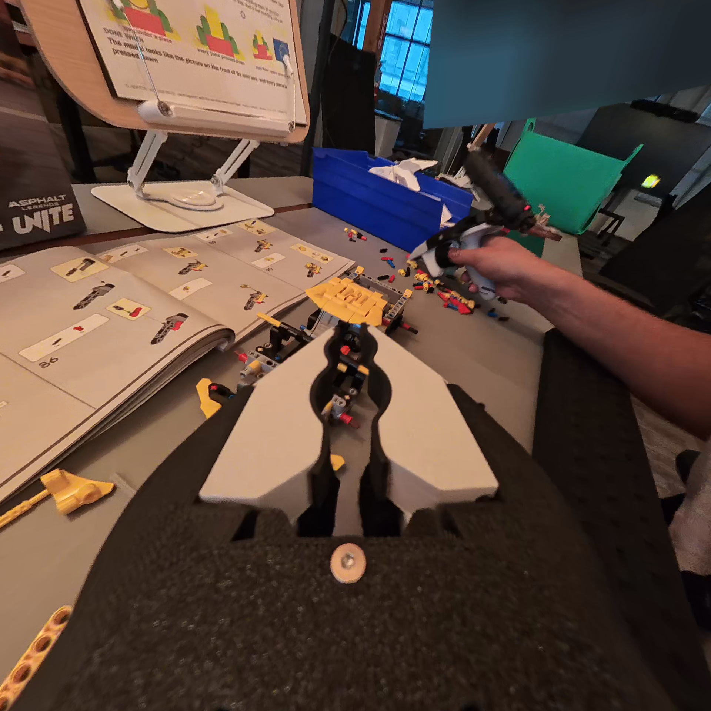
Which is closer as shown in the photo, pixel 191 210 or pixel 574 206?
pixel 191 210

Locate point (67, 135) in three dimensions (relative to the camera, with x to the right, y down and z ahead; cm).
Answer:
(-136.5, -104.5, 141.6)

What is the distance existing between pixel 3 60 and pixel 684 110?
23.909 ft

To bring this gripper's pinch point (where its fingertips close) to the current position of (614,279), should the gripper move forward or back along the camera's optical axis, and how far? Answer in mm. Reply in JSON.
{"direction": "forward", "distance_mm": 994}

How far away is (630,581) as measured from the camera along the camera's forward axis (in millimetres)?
181

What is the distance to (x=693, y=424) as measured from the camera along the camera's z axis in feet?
1.032

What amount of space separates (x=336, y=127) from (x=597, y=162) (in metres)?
1.013

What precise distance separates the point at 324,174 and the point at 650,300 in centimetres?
108.4

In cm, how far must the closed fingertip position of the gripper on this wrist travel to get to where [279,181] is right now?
70.1

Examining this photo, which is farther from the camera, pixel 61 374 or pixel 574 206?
pixel 574 206

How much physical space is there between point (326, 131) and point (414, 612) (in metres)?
1.532

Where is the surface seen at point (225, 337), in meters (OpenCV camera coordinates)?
(-0.111, -0.016, 0.256)

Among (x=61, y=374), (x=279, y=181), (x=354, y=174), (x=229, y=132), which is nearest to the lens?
(x=61, y=374)

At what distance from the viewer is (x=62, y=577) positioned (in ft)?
0.449

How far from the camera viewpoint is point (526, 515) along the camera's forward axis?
0.199 feet

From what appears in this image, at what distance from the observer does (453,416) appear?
0.084 metres

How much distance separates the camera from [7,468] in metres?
0.154

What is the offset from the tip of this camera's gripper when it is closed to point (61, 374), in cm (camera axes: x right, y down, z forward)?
(-19.4, 2.7, 4.5)

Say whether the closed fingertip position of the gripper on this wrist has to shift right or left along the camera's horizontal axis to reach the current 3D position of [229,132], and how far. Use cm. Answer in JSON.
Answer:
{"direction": "left", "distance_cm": 16.2}

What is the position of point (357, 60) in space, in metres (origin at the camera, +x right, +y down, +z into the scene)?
(0.010, -1.287, 1.300)

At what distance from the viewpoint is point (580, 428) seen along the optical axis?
27.8 centimetres

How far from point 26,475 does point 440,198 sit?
753 millimetres

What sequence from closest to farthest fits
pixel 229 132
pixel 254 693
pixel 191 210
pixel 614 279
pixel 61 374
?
pixel 254 693 → pixel 61 374 → pixel 229 132 → pixel 191 210 → pixel 614 279

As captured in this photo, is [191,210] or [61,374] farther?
[191,210]

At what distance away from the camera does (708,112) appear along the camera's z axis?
4553 millimetres

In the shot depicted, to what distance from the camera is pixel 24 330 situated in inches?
8.54

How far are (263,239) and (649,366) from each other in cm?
51.0
